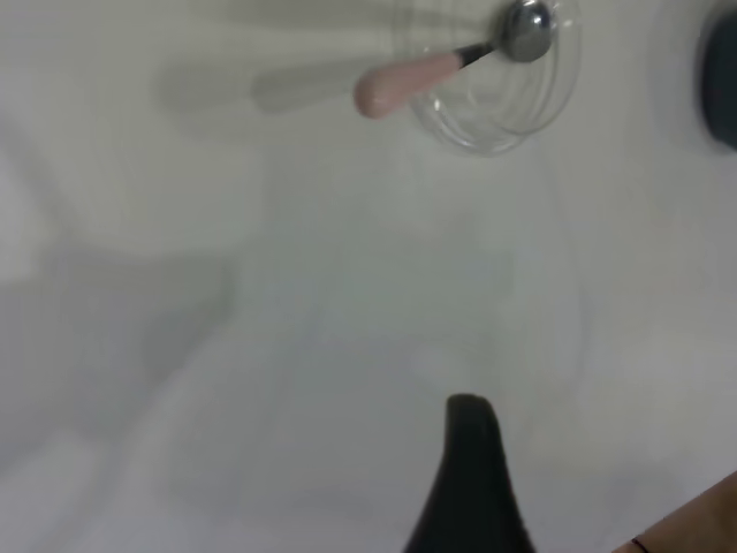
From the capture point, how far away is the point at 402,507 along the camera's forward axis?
0.302 m

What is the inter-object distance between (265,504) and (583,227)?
0.681 ft

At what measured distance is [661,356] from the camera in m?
0.427

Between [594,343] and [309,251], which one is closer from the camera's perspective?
[309,251]

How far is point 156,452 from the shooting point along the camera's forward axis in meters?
0.226

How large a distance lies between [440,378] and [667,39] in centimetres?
22.6

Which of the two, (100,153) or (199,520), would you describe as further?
(199,520)

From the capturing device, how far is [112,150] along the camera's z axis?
8.13 inches

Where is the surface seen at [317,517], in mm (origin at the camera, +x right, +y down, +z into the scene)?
(-23, 90, 272)

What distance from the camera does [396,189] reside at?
0.277m

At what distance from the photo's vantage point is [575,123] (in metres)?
0.342

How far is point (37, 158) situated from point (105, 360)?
0.200 feet

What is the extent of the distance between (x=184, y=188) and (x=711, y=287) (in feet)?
1.180

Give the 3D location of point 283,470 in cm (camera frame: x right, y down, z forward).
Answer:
(-3.4, 6.8, 25.9)

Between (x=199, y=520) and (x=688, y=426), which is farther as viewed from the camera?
(x=688, y=426)

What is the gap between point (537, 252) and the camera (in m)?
0.338

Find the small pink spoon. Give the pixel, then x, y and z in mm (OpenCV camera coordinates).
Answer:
(443,68), at (24, -75, 246)

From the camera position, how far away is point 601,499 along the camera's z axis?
0.406m
